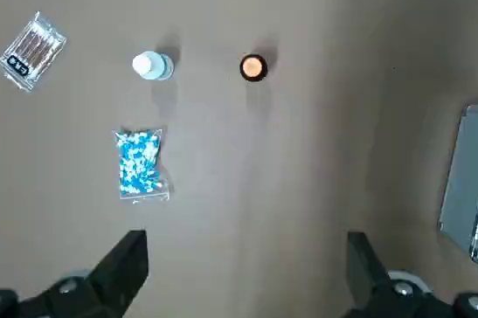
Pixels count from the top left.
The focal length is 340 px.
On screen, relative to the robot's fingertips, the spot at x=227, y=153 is higher.
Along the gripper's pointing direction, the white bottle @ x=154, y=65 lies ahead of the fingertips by 15.4 inches.
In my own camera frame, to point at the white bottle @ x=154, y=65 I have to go up.
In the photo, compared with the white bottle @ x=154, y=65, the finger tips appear lower.
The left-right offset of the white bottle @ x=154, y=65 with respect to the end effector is 6.9 inches left.
